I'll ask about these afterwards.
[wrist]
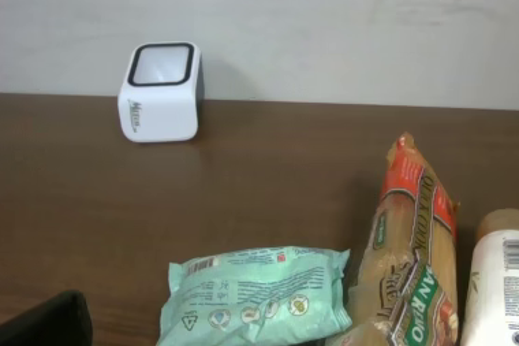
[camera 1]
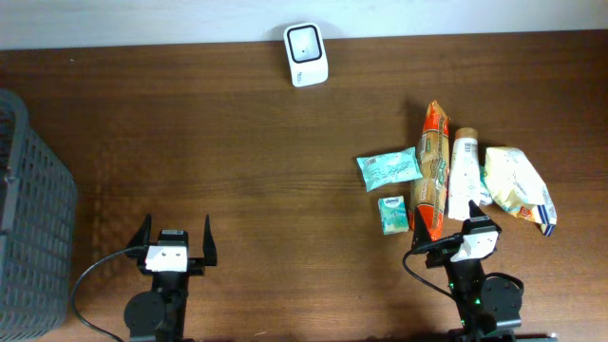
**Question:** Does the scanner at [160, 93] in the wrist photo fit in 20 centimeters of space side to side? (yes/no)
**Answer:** Yes.

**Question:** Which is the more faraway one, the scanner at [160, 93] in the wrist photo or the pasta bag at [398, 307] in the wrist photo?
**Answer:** The scanner.

